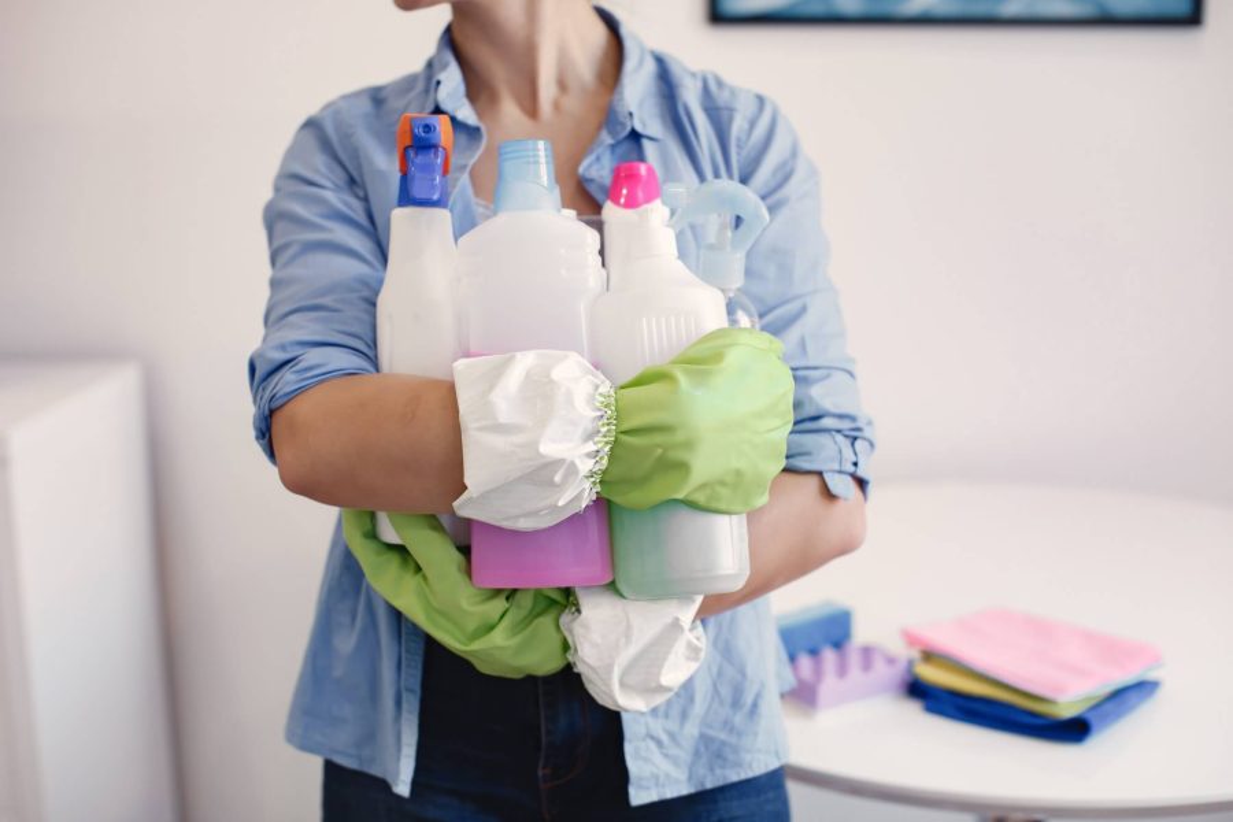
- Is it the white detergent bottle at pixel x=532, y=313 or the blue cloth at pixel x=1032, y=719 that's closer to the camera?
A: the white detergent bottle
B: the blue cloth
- A
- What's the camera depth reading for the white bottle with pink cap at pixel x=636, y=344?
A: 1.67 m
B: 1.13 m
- B
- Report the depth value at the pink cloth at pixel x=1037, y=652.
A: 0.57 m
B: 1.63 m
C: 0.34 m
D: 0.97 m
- B
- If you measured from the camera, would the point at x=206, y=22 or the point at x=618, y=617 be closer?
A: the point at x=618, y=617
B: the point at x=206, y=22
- A
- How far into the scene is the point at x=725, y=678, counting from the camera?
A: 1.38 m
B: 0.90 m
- A
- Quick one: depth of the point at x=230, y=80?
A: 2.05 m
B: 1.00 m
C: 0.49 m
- A
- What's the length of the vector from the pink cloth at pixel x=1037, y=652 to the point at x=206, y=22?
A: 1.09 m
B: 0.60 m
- A
